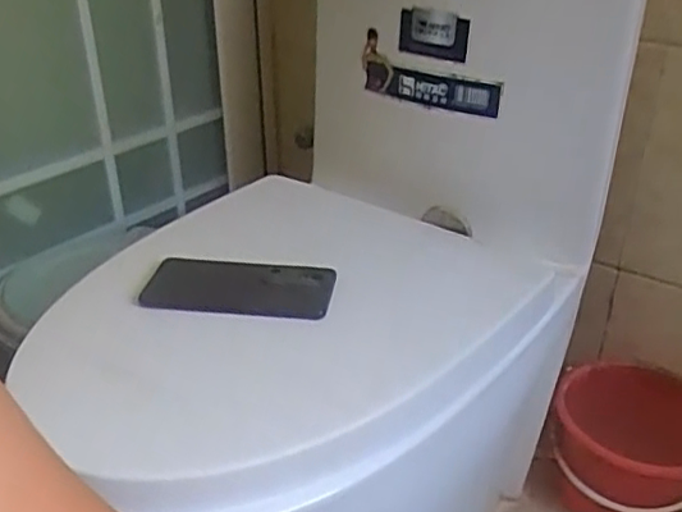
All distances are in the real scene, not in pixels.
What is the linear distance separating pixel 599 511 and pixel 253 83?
873mm

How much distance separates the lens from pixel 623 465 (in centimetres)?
86.5

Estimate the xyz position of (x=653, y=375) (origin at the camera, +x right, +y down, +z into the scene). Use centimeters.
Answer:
(42.5, 16.3, 97.8)

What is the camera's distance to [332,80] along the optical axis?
3.170 feet

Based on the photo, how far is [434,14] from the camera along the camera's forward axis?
70.9cm

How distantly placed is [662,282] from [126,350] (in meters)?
0.718

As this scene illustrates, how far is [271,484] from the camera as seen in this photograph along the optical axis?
488mm

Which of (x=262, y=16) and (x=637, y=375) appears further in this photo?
(x=262, y=16)

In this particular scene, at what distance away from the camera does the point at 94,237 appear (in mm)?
1068

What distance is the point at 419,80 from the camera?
2.474ft

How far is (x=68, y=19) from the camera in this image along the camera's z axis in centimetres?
97.1

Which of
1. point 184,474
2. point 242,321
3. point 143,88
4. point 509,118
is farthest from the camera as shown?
point 143,88

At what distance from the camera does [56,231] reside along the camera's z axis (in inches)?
40.75

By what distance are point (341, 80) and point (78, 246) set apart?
44.3cm

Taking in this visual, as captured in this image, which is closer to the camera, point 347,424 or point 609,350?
point 347,424

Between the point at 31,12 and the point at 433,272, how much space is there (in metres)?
0.636

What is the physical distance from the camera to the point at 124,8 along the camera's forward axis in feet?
3.345

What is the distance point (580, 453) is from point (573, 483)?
0.055 m

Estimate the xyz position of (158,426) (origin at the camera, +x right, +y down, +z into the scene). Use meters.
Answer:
(-0.131, 0.122, 0.518)

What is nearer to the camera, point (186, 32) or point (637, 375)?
point (637, 375)

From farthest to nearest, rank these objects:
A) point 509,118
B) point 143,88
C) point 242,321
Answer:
point 143,88 → point 509,118 → point 242,321

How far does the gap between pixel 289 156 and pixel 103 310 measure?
0.686 metres

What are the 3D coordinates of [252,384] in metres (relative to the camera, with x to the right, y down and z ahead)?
(-0.068, 0.100, 0.560)
